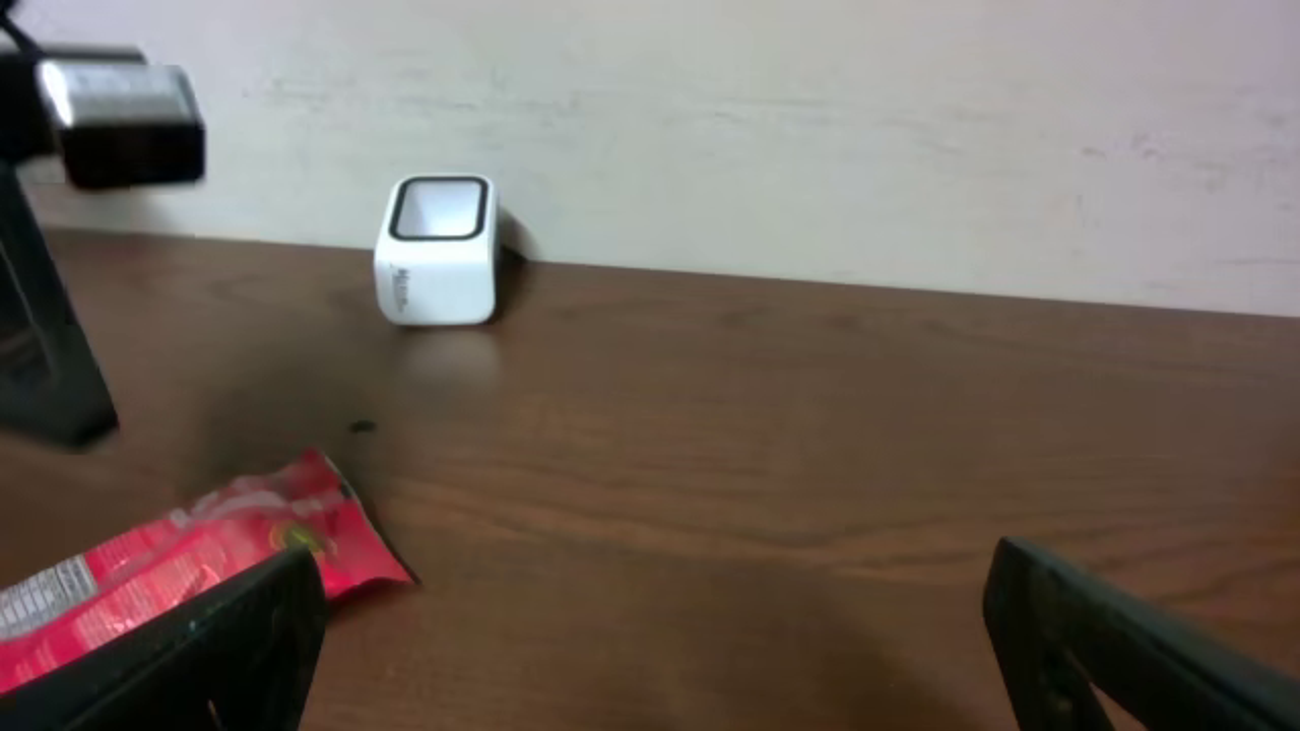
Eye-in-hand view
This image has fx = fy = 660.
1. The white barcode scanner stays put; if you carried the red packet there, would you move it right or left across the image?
right
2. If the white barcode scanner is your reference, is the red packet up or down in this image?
down
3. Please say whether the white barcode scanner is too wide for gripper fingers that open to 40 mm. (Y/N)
Y
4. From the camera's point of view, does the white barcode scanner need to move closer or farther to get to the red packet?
closer
